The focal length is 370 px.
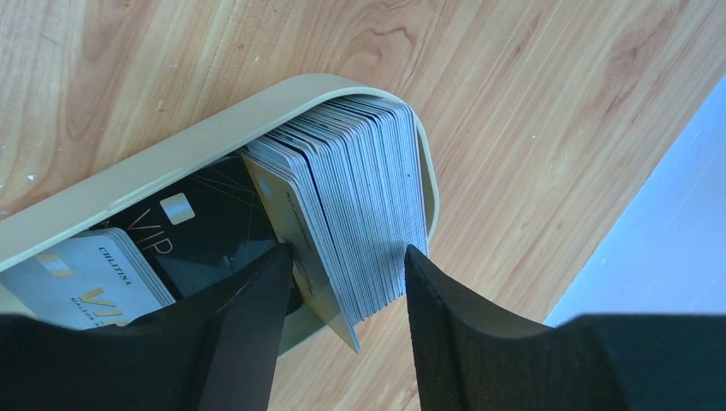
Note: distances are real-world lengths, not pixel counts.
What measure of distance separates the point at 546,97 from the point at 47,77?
0.258 meters

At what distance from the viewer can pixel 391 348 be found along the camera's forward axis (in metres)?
0.289

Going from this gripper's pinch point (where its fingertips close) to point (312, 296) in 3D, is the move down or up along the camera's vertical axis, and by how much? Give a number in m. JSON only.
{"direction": "down", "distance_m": 0.022}

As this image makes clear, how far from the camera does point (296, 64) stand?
0.156 meters

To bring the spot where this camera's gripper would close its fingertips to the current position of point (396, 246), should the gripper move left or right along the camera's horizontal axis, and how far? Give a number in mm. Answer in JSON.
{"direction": "right", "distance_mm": 21}

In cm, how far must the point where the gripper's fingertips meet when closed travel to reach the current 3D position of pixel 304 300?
4.5

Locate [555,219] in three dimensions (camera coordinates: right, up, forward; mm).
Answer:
(169, -14, 317)

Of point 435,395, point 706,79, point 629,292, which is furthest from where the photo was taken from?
point 629,292

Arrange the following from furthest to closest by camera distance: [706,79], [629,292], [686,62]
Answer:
[629,292], [706,79], [686,62]

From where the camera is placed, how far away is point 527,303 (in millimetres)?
368

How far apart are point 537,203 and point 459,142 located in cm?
11.5

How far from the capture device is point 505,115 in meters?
0.230

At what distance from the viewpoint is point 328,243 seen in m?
0.130

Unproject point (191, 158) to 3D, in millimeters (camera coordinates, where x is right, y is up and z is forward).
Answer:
(-52, 14, 113)

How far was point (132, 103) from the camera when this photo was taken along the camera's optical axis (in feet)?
0.439

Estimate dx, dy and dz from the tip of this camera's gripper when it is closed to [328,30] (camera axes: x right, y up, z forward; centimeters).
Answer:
(-0.7, 9.3, 0.7)

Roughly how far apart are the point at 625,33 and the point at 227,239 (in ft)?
0.945

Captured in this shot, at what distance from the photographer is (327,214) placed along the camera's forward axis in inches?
4.90

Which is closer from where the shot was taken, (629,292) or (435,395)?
(435,395)

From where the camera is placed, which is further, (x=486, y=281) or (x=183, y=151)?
(x=486, y=281)

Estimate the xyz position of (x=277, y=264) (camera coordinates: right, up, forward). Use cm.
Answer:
(-2.7, -2.0, 12.2)

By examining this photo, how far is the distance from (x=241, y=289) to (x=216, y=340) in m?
0.024

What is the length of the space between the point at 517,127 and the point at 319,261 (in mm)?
175

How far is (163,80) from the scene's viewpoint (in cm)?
13.5

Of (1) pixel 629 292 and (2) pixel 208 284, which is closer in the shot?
(2) pixel 208 284

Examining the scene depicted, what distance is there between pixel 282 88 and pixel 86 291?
0.103 meters

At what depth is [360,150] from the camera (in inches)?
4.71
